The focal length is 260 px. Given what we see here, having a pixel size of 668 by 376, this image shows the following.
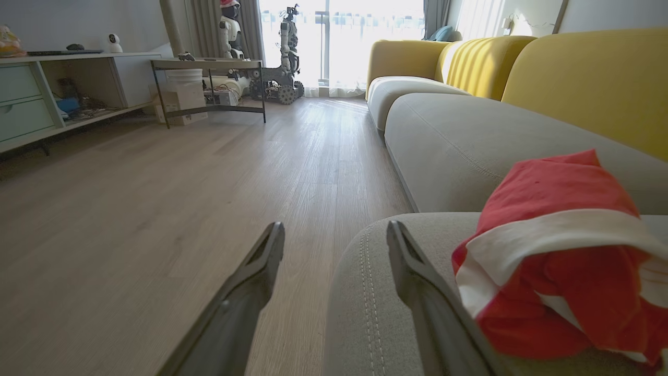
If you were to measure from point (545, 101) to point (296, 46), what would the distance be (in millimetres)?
2774

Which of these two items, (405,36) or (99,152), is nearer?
(99,152)

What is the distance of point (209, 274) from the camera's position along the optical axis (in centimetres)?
70.6

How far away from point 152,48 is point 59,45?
0.928m

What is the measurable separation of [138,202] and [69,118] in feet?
3.499

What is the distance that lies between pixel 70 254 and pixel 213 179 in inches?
22.60

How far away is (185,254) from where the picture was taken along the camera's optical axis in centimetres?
77.6

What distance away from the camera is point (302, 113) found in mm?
2702

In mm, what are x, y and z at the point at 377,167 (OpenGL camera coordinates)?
(242, 111, -1403)

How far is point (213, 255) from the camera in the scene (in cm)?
77.3

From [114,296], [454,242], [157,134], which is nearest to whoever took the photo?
[454,242]

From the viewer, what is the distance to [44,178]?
4.051 feet

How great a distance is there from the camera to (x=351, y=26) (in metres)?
3.465

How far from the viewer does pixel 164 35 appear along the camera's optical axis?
2652 mm

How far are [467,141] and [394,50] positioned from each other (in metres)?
2.315

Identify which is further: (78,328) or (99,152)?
(99,152)

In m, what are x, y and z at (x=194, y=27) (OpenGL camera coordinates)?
(-1.692, 1.979, -3.151)

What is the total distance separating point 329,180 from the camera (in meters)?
1.253

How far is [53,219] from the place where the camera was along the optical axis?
36.51 inches

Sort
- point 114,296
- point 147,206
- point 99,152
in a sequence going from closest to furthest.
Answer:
1. point 114,296
2. point 147,206
3. point 99,152

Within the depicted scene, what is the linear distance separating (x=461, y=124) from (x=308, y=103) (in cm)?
265.2

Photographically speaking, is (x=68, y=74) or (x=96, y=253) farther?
(x=68, y=74)

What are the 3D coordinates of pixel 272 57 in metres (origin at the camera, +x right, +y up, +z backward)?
(-0.814, 1.789, -3.529)
